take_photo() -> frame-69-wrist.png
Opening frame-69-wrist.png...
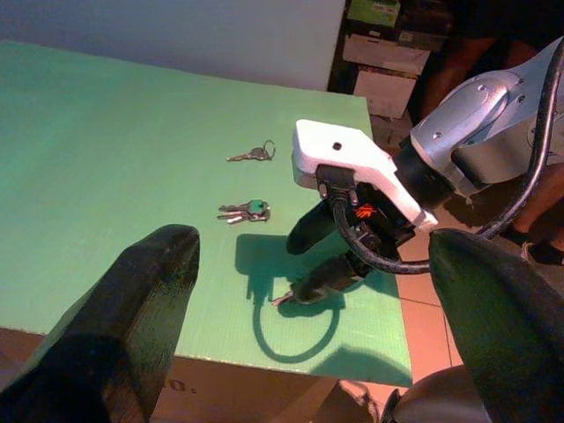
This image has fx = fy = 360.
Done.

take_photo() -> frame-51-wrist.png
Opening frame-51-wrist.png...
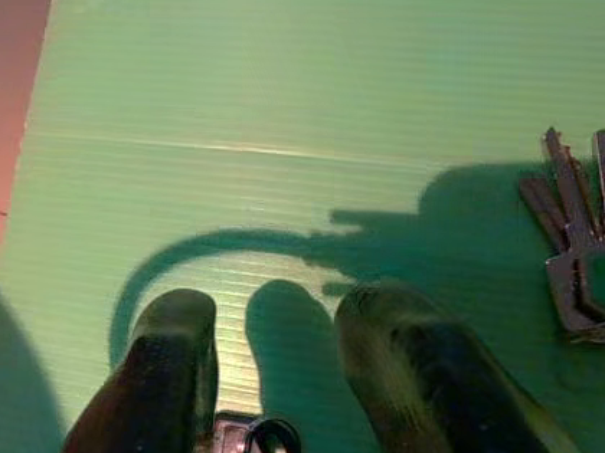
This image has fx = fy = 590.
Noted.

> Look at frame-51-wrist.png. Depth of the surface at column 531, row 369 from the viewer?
It's roughly 13.6 centimetres from the lens.
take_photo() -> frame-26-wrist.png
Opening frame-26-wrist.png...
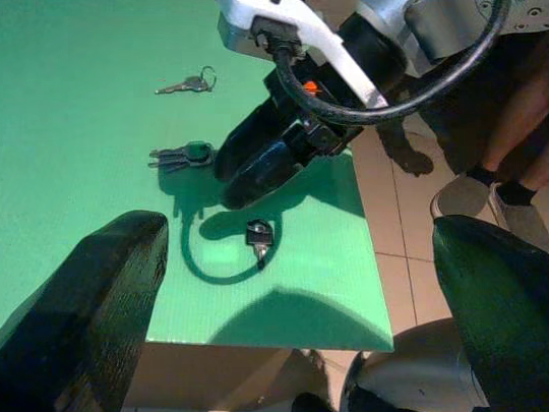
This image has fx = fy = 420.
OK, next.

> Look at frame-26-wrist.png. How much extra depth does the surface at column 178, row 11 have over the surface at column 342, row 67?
Around 28.5 centimetres deeper.
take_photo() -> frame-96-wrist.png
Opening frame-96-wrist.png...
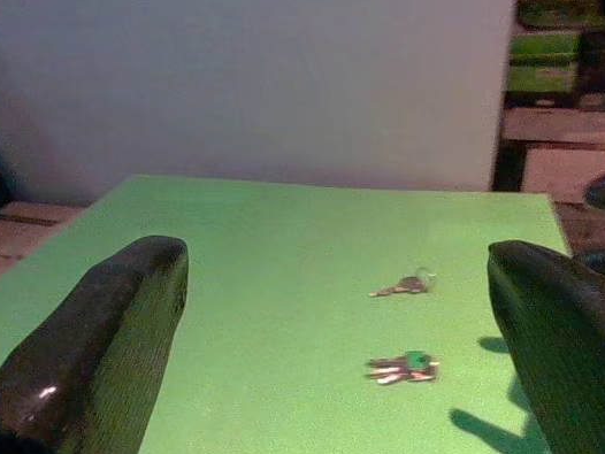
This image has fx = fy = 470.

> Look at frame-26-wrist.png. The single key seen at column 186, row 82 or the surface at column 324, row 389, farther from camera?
The surface at column 324, row 389 is the more distant one.
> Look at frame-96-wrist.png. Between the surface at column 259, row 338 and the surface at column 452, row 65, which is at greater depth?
The surface at column 452, row 65 is deeper.
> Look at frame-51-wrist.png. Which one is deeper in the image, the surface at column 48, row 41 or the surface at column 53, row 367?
Looks like the surface at column 48, row 41.
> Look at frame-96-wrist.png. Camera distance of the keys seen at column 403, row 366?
Its depth is about 37.4 centimetres.
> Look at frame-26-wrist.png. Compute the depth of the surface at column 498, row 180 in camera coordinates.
It's about 127.0 centimetres away.
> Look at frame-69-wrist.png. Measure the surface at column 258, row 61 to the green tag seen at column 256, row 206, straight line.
The distance is about 32.4 centimetres.
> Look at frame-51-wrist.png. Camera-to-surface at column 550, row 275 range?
It's roughly 13.7 centimetres from the lens.
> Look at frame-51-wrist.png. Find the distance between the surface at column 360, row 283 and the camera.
The depth is 14.6 centimetres.
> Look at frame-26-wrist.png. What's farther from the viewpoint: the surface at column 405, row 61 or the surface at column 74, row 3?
The surface at column 74, row 3 is further.
